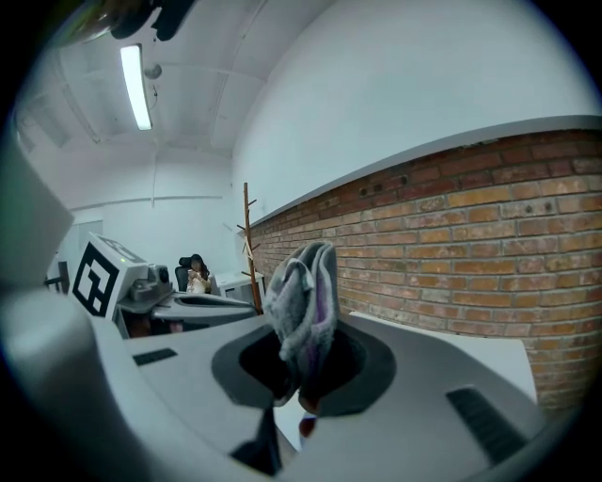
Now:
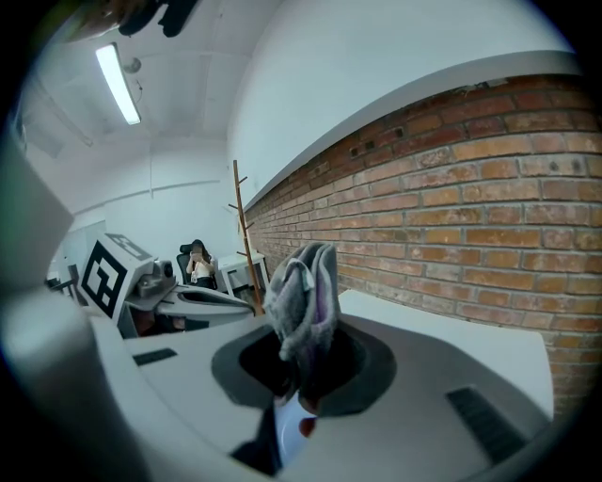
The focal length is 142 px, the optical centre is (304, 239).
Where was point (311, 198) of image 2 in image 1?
[320, 226]
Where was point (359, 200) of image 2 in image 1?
[366, 233]
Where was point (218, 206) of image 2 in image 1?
[219, 223]
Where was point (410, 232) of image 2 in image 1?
[409, 263]
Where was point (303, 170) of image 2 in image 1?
[313, 201]
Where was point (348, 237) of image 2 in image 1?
[354, 265]
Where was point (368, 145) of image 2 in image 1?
[376, 187]
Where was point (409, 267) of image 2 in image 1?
[408, 292]
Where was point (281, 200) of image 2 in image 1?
[288, 224]
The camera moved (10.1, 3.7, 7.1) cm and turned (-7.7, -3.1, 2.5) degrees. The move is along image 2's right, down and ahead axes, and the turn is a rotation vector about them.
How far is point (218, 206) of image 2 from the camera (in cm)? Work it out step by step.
Match in image 1: (219, 223)
Lens distortion: too large to triangulate
Depth by eye ≈ 232.6 cm
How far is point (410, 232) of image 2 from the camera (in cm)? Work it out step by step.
Match in image 1: (409, 263)
Lens distortion: too large to triangulate
Depth by eye ≈ 41.6 cm
